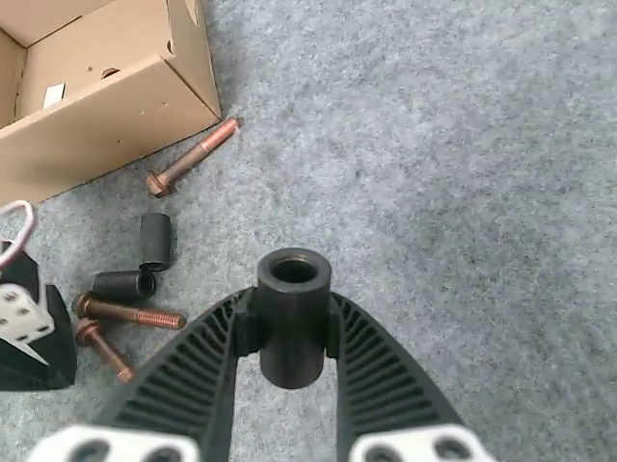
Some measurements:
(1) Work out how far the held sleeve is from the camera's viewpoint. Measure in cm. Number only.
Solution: 11.5
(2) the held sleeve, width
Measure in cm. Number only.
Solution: 1.9
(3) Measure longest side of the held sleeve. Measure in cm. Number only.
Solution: 4.1
